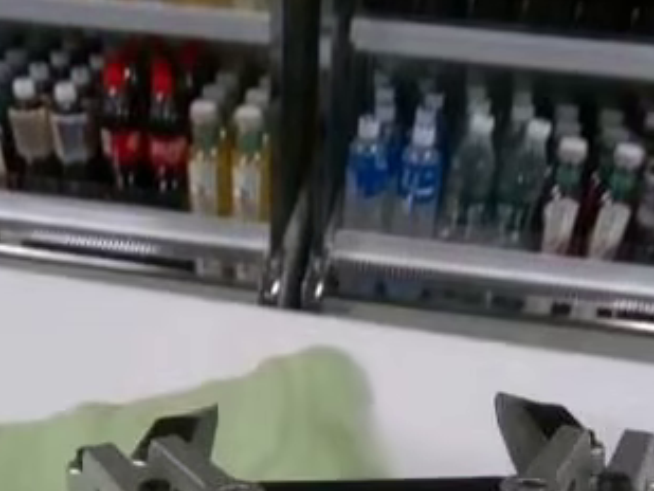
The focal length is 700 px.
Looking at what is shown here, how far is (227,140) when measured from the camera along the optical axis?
1096 mm

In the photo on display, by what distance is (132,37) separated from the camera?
1.212 metres

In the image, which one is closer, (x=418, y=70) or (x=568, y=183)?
(x=568, y=183)

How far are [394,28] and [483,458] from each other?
77.2 cm

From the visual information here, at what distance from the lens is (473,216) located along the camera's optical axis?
1081 mm

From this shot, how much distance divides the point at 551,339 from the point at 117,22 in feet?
2.625

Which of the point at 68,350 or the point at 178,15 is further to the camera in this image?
the point at 178,15

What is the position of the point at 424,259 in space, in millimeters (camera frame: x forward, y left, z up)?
(1076, -150, -22)

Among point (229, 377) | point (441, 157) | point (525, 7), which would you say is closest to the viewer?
point (229, 377)

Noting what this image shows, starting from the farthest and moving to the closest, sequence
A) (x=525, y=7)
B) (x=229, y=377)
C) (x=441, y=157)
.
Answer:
1. (x=441, y=157)
2. (x=525, y=7)
3. (x=229, y=377)

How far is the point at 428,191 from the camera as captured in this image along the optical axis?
3.497 ft

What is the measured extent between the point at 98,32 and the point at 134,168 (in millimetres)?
297

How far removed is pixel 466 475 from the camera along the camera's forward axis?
0.848 feet

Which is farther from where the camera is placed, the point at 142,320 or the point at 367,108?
the point at 367,108

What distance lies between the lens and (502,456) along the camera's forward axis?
26.5 cm

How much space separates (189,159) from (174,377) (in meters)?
0.859

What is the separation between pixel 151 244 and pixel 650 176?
761 mm

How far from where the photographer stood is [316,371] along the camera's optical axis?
29.5cm

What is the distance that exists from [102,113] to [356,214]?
0.421 metres

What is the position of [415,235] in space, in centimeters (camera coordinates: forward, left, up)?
(111.7, -14.2, 1.5)

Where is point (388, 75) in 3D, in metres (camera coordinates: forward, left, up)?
(1.198, -0.105, 0.288)

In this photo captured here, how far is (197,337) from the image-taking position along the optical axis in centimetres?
31.5

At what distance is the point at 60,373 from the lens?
293 mm
